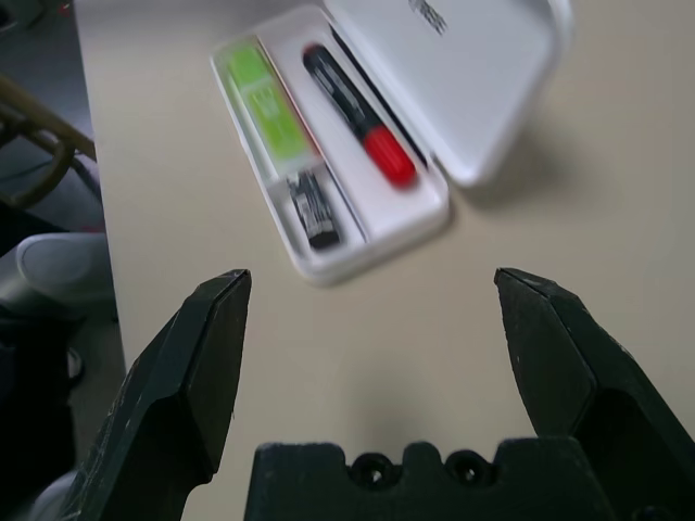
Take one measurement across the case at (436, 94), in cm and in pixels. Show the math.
Real size ≈ 17.0 cm
Edge pixels: (254, 170), (570, 39)
Size in pixels = √((570 − 254)² + (170 − 39)²) = 342 px
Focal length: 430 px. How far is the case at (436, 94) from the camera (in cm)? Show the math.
Distance = focal length × real size ÷ size in pixels = 430 × 17.0 ÷ 342 = 21.4 cm
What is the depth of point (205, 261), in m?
0.238
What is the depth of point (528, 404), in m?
0.102
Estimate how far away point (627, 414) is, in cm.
7.5
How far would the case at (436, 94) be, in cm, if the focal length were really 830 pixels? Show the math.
Distance = focal length × real size ÷ size in pixels = 830 × 17.0 ÷ 342 = 41.3 cm
